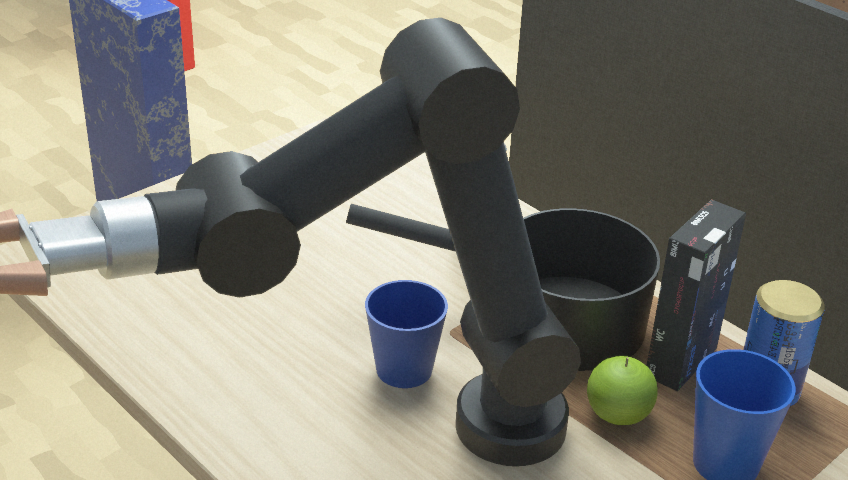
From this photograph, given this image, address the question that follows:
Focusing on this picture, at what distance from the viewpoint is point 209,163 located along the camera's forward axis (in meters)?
1.012

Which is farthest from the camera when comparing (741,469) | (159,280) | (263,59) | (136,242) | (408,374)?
(263,59)

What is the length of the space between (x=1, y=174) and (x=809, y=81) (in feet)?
6.282

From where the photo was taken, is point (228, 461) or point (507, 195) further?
point (228, 461)

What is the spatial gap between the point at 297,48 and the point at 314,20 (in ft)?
0.613

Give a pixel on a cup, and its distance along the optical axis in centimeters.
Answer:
(733,430), 112.8 centimeters

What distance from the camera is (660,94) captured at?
70.87 inches

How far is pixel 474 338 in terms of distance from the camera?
1.166 meters

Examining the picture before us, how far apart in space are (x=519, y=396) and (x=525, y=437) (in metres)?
0.053

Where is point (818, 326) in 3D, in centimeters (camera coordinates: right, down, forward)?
(38.7, 8.5, 122.2)

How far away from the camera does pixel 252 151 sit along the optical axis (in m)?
1.659

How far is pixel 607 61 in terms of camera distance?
1.854 metres

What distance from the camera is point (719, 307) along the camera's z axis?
4.259 feet

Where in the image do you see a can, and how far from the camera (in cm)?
[786, 327], 120.8 cm

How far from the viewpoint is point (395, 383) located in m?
1.277

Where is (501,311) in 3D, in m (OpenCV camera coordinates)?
(0.069, 0.063, 1.102)

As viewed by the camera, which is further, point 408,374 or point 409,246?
point 409,246

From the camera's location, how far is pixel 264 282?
0.999 metres

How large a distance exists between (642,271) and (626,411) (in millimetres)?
214
